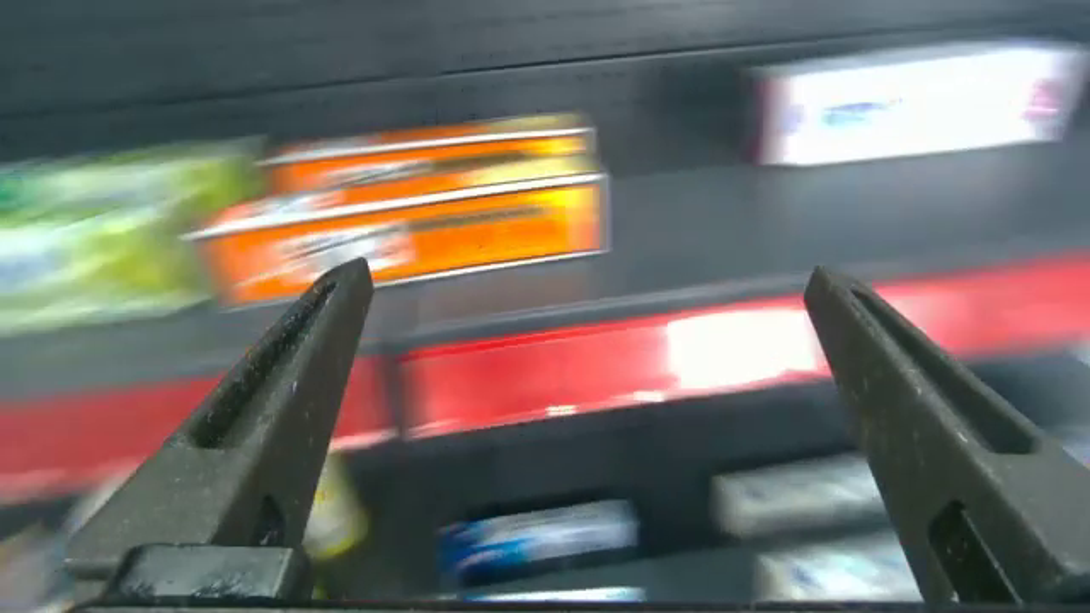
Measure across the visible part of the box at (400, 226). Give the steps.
Actual size ≈ 4.8 cm
Edges: (394, 183), (408, 279)
Apparent size = √((408 - 394)² + (279 - 183)²) = 97 px
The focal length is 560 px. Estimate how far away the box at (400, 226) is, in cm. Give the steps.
Depth = focal length · actual size / apparent size = 560 · 4.8 / 97 = 27.7 cm
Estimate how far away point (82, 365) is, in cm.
24.4
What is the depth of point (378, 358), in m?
0.245
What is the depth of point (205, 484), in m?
0.070
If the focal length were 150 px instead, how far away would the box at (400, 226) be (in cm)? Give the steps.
Depth = focal length · actual size / apparent size = 150 · 4.8 / 97 = 7.4 cm
